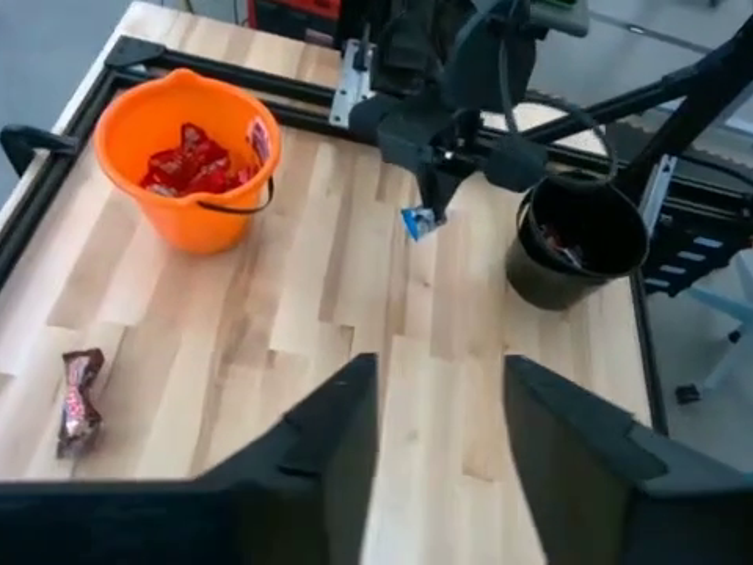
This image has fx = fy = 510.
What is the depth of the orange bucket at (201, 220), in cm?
51.9
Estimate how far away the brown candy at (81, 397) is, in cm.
46.1
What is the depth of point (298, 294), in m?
0.578
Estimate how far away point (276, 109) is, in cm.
68.9
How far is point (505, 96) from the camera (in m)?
0.355
